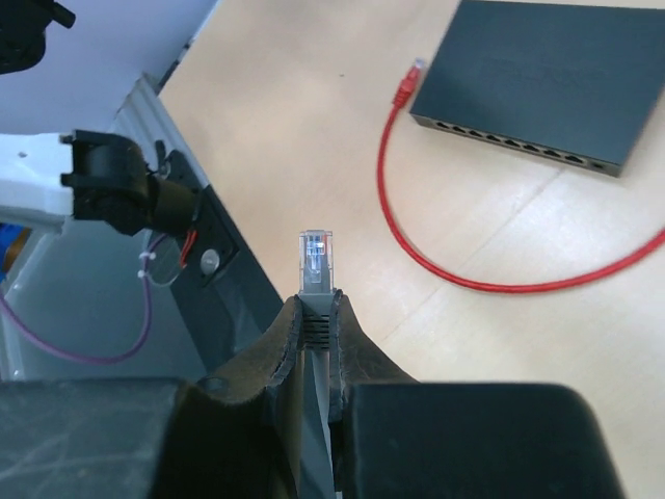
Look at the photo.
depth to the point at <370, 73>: 0.393 metres
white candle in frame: no
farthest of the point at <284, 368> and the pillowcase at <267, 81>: no pillowcase in this image
